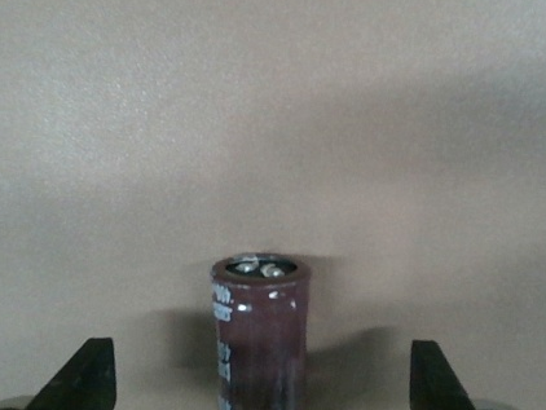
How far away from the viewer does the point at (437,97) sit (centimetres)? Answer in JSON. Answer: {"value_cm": 15.0}
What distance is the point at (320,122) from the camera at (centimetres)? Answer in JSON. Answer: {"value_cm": 15.6}
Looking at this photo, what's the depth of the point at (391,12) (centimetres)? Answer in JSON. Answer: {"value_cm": 14.8}
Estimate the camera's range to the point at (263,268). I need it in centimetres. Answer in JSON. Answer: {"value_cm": 15.2}
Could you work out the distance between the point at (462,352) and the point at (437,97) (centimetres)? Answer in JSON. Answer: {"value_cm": 8.3}
